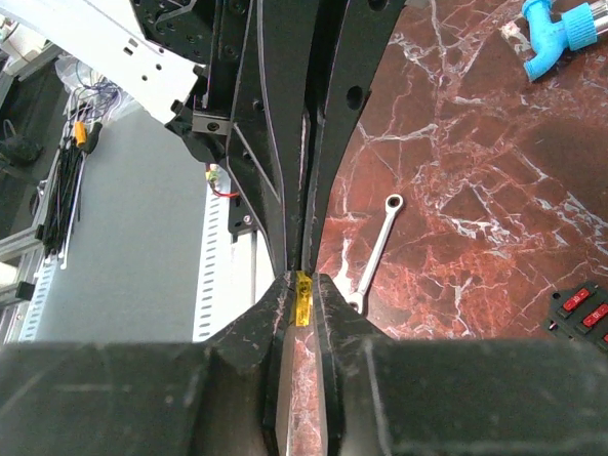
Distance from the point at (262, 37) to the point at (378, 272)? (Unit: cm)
29.7

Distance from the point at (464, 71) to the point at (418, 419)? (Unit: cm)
49.5

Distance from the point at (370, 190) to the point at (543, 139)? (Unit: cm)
17.3

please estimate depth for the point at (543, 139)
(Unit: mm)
374

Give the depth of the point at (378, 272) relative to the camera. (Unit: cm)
39.8

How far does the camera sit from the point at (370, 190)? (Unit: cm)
44.6

